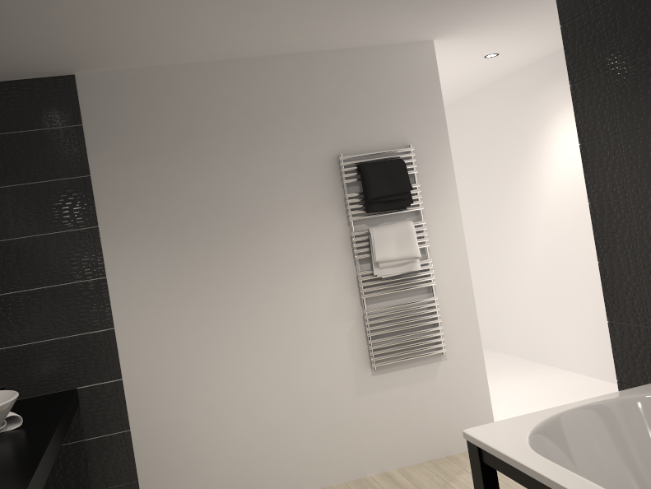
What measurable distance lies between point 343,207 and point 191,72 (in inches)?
46.0

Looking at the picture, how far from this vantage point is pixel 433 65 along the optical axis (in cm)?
448

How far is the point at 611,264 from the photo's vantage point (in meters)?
3.31

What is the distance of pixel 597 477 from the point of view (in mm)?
2623

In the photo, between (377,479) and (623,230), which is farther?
(377,479)

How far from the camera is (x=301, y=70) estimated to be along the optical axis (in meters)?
4.27

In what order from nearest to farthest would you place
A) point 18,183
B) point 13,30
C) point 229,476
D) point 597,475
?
point 597,475 → point 13,30 → point 18,183 → point 229,476

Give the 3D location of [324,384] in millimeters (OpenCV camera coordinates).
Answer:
(-4, 812, 4279)

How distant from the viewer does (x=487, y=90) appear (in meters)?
6.58

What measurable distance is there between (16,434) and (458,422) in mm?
2548

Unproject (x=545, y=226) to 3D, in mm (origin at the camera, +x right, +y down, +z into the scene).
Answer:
(1823, -147, 6026)

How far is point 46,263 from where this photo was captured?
12.8 ft

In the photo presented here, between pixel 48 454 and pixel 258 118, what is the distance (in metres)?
2.20

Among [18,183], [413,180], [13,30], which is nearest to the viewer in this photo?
[13,30]

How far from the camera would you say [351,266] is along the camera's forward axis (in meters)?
4.33

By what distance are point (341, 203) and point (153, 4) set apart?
1.70 m

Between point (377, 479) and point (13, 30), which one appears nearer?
point (13, 30)

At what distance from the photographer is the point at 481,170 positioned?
696 centimetres

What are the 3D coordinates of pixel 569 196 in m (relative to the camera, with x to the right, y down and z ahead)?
(1.89, -0.37, 5.62)

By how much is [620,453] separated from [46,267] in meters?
2.92

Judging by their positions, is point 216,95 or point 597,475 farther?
point 216,95

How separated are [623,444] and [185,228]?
249 cm

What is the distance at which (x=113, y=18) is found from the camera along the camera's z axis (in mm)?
3155
